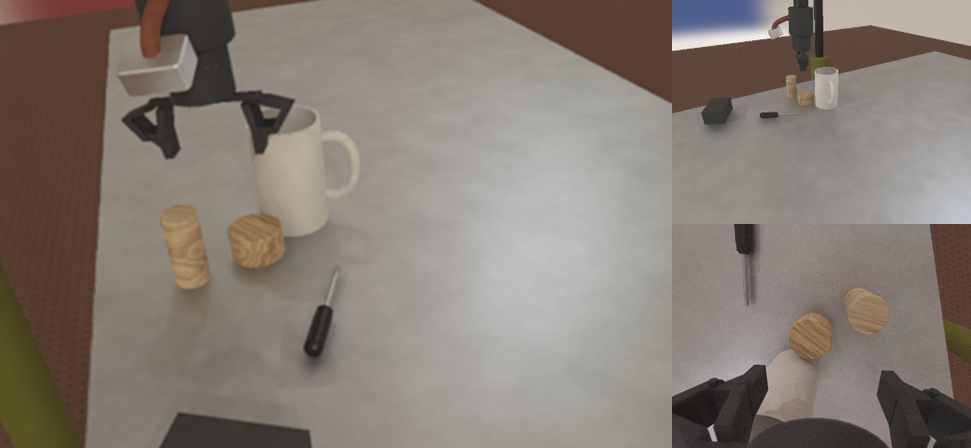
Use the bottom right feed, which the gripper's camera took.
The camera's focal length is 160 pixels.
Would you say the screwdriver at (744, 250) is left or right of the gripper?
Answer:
Left.
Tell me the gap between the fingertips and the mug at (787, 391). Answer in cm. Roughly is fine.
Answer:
6 centimeters.
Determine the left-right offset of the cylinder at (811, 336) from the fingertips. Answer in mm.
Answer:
Left 15 millimeters.
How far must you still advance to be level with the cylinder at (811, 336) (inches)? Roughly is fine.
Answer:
3 inches.
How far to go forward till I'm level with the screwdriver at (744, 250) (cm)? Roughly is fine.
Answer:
11 centimeters.
